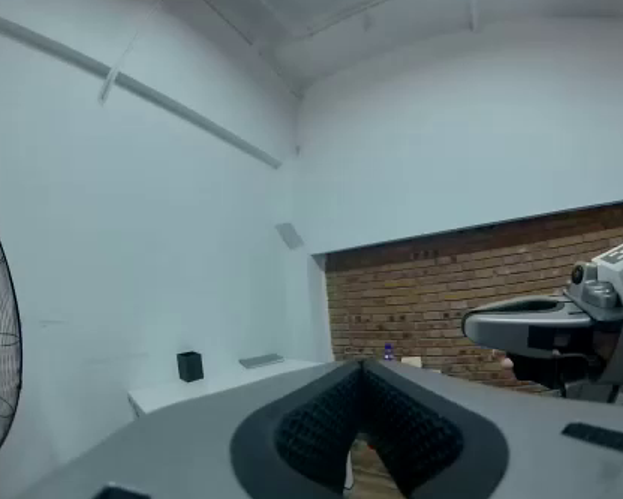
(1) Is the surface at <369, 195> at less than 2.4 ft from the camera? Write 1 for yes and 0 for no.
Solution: 0
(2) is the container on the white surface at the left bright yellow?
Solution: no, it's black
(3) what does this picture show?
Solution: a wide view from a robot gripper of a room with tall white walls, a stretch of brick wall and another grey gripper-like device on the right.
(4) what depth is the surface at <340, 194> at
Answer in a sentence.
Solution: In camera coordinates, the surface at <340, 194> has a depth of 5.8 ft.
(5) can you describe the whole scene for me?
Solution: the camera looks over a grey gripper with dark textured pads into a room with high pale walls and a brick section at the back. on the left there's a white surface with a black cup-like container and a flat grey item on it, plus the edge of a round wire fan guard. on the right, a grey and black mechanical device sticks into view.
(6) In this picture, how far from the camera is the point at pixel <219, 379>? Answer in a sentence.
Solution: From the viewpoint of this photo, the point at pixel <219, 379> is 3.7 ft away.
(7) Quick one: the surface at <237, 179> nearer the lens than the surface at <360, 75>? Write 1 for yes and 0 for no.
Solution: 1
